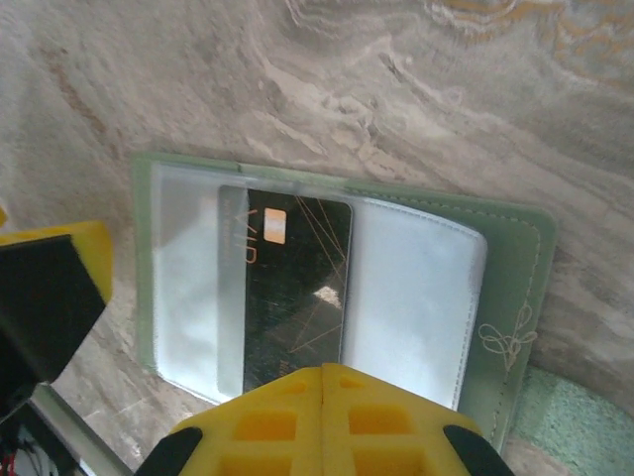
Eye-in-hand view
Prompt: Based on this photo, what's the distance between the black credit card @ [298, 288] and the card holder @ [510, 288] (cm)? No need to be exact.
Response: 7

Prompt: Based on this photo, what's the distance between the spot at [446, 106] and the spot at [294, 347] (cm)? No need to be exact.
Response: 9

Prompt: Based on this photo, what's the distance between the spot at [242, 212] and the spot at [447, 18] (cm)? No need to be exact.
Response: 9

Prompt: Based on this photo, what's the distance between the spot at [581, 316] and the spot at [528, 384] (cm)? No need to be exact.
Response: 2

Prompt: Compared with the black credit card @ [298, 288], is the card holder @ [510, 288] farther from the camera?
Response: No.

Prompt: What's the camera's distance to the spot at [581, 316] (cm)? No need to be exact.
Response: 9

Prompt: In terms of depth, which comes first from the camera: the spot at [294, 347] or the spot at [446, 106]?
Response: spot at [446, 106]

